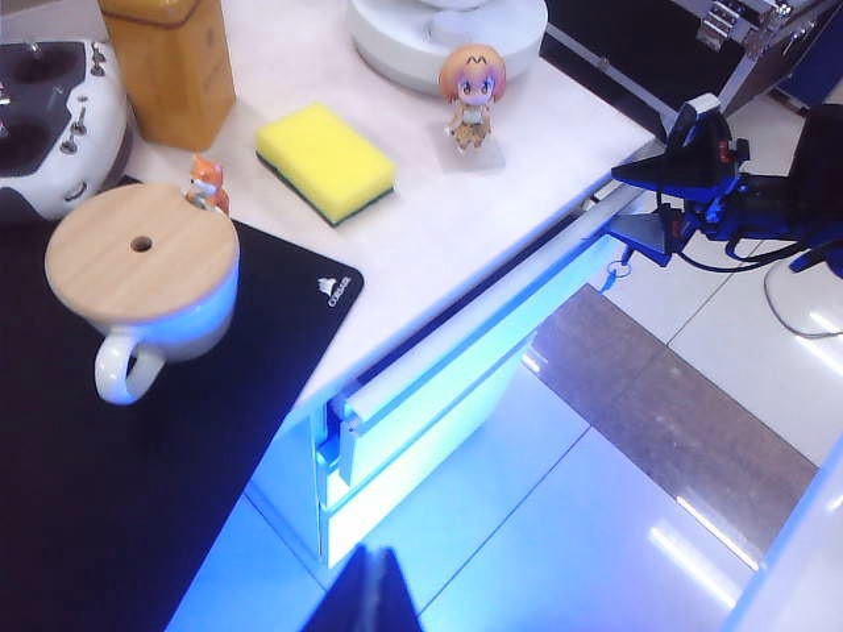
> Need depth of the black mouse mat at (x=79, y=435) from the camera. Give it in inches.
About 14.4 inches
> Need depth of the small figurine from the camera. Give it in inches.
About 19.5 inches
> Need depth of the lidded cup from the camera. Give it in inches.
About 13.5 inches
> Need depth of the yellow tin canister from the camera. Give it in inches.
About 17.3 inches
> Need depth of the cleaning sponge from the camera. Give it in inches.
About 19.0 inches
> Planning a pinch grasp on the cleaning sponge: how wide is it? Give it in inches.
About 2.9 inches
